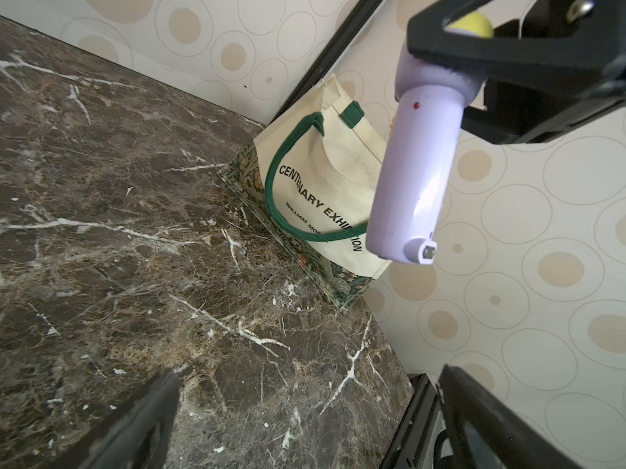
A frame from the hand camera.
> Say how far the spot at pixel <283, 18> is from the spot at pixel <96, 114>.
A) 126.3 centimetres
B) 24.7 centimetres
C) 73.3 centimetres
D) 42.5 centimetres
D)
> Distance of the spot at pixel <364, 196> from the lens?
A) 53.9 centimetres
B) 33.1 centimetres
B)
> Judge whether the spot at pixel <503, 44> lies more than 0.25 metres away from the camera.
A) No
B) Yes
A)
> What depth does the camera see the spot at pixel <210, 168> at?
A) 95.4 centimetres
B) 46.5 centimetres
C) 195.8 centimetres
B)
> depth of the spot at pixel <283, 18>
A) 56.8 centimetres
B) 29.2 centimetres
A)
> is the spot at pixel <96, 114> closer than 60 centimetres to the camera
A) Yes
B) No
A)
